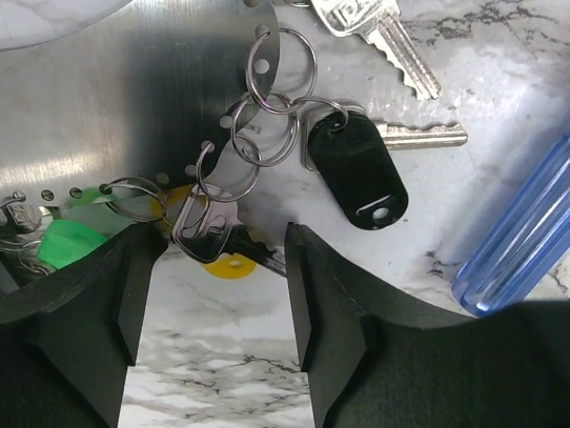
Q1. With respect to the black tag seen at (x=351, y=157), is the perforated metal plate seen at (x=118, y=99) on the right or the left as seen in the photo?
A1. left

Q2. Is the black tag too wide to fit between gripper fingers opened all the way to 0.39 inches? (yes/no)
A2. Yes.

